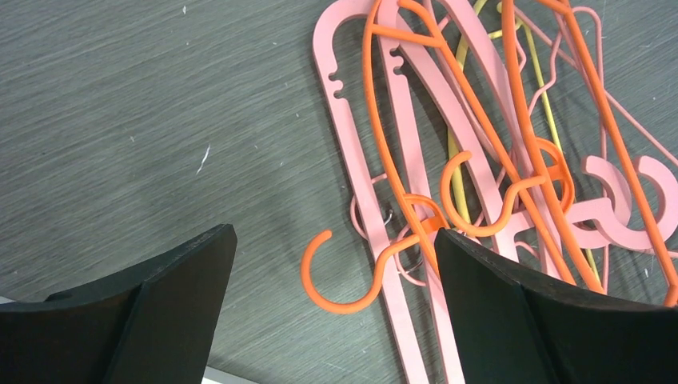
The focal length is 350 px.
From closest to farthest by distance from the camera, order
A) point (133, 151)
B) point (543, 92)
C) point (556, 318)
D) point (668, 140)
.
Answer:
point (556, 318) → point (133, 151) → point (543, 92) → point (668, 140)

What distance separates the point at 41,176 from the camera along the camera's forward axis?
256 millimetres

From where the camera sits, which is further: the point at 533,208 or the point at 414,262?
the point at 414,262

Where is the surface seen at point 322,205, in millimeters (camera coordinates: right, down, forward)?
(-13, 9, 286)

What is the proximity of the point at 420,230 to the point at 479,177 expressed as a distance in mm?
73

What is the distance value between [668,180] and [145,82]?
43.7cm

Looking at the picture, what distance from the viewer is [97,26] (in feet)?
0.877

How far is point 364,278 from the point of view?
288mm

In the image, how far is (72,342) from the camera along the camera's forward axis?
0.197 feet

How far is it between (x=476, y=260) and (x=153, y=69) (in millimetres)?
279

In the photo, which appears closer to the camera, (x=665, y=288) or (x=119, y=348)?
(x=119, y=348)

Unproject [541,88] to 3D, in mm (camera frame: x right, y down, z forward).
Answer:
(180, -94, 303)

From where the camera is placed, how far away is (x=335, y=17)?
0.273 meters

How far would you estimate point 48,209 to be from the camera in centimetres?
25.5

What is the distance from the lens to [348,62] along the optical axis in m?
0.296

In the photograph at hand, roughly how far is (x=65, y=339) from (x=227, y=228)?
0.086 meters

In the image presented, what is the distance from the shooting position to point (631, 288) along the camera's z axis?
1.074 feet
